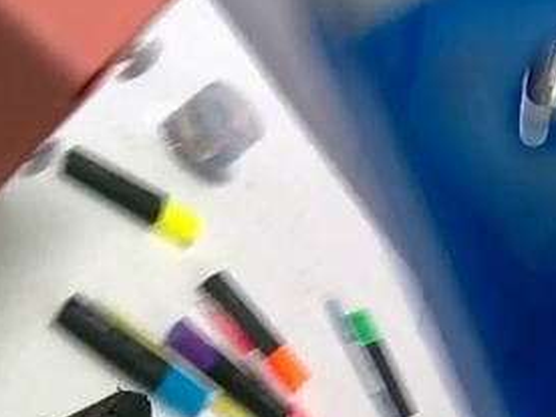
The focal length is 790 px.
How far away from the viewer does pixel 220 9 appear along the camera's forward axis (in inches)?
35.71

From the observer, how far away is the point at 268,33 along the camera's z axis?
94.2cm

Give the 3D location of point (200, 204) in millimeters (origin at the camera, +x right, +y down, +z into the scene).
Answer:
(-61, -2, 661)

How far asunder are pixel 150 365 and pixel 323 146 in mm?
469

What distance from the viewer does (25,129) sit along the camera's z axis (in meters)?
0.270

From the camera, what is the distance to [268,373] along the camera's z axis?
1.914 ft

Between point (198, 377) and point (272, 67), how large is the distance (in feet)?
1.643

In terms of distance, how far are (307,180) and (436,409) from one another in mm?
264

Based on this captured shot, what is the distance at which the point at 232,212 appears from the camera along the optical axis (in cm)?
68.7

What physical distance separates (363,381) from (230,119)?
0.246m

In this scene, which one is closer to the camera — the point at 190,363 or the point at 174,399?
the point at 174,399

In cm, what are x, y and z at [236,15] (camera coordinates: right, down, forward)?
(-4.3, -21.8, 95.8)

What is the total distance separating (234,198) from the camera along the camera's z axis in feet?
2.307

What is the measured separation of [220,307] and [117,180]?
0.377 ft

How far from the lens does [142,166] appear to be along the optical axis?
25.10 inches

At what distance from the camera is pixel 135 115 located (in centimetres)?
67.4

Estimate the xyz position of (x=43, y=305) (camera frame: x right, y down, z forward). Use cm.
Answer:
(-13.8, 5.9, 48.9)

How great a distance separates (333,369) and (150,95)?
27.8 centimetres

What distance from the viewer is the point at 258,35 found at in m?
0.948
